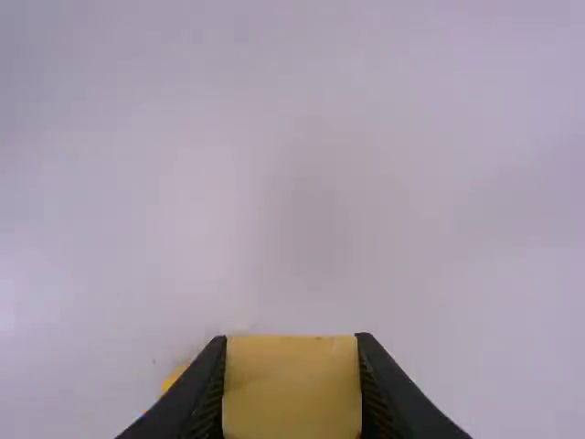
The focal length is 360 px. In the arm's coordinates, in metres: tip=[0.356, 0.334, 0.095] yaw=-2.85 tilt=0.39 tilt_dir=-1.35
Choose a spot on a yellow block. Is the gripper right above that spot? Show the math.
Yellow block: at (291, 388)
Spot straight below the gripper: (296, 355)
Error right in the image ≈ -0.002 m
Error up in the image ≈ -0.002 m
Image right, in the arm's axes = (cos(yaw), sin(yaw)) = (cos(-2.85), sin(-2.85)) = (-0.958, -0.287)
Image up, in the arm's axes = (-sin(yaw), cos(yaw)) = (0.287, -0.958)
Move = error right · image right + error up · image up = -0.002 · (-0.958, -0.287) + (-0.002) · (0.287, -0.958) = (0.001, 0.002) m
New position = tip + move = (0.356, 0.334) + (0.001, 0.002) = (0.357, 0.336) m
Length of the move = √(0.001² + 0.002²) = 0.002 m
Lined up (within 0.02 m)? 0.002 < 0.02, so yes
